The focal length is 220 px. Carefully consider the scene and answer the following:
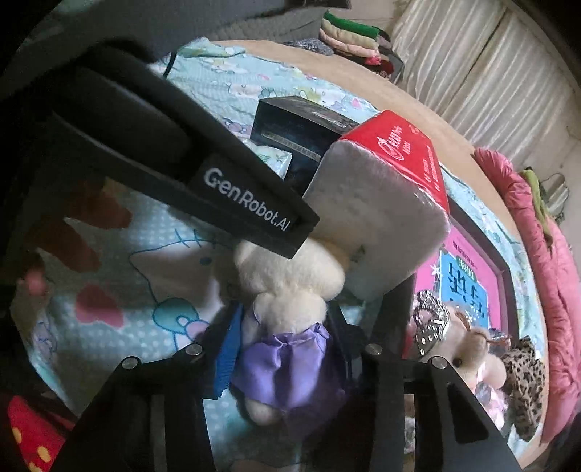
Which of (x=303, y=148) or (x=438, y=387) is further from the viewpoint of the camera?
(x=303, y=148)

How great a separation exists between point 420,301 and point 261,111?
162mm

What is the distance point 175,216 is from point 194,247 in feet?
0.085

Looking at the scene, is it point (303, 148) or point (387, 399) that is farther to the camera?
point (303, 148)

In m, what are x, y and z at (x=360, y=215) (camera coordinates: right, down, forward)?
(0.034, -0.015, 0.098)

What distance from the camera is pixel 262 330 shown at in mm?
95

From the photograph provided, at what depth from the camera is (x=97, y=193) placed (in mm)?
116

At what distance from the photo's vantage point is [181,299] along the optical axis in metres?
0.105

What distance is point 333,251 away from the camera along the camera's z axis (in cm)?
11.1

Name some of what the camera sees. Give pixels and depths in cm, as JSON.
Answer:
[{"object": "plush toy", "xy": [287, 320], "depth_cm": 9.0}]

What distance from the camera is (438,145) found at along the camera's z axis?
48.7 cm

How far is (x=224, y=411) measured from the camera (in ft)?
0.264

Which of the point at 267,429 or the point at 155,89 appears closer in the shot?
the point at 155,89

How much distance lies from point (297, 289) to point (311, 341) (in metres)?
0.025

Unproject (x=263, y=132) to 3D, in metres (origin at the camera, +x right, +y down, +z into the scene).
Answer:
(-0.017, -0.088, 0.153)

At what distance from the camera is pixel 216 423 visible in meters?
0.075

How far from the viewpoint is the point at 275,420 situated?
0.075 meters
